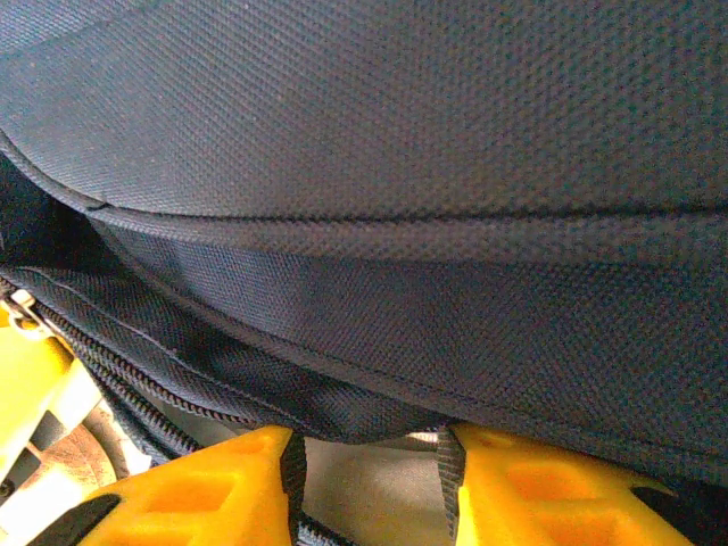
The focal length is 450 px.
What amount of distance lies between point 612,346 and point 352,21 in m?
0.051

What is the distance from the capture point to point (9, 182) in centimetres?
10.9

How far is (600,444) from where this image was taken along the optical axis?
0.195 feet

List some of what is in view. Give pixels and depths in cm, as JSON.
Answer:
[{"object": "student bag", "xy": [398, 149], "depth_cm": 5.2}]

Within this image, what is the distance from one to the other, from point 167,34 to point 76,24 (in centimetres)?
2.2

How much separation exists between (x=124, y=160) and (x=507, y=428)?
0.076 m

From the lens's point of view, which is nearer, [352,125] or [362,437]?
[352,125]

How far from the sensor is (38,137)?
86 mm

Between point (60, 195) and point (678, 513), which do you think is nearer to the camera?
point (678, 513)

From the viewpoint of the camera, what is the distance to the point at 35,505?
0.653ft

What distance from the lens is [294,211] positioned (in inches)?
2.37

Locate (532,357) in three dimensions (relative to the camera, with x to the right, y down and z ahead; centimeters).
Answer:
(2.3, 1.2, 6.1)

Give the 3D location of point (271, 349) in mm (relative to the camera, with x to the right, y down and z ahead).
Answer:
(-18, 15, 84)

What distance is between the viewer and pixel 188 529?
58mm

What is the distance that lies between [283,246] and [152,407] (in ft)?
0.249

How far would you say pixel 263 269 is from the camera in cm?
7.9

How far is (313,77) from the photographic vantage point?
0.178 ft

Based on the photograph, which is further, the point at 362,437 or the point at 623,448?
the point at 362,437
